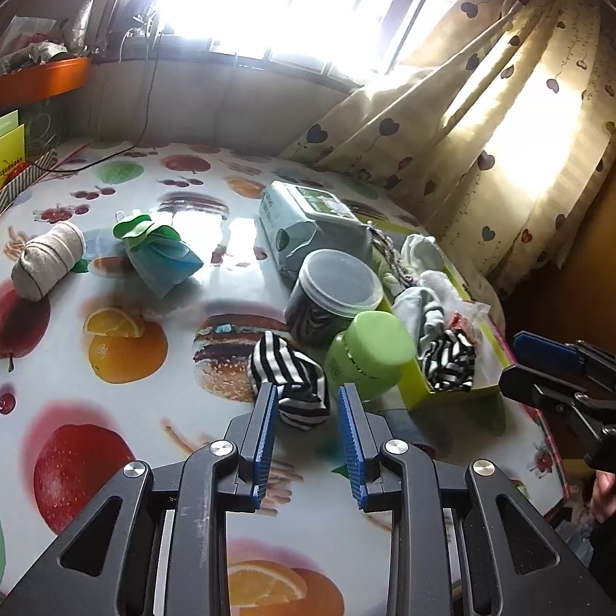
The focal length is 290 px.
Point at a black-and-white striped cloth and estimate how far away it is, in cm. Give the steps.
Position in the image: (297, 377)
Endpoints: (251, 356), (329, 412)
Span in the image = sqrt((329 - 251)^2 + (412 - 356)^2) = 96 px
Actual span ≈ 6.8 cm
Distance from the camera = focal length * actual span / span in the image = 290 * 6.8 / 96 = 20.5 cm
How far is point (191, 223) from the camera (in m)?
0.317
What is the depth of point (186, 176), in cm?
40.2
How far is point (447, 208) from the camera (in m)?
0.793
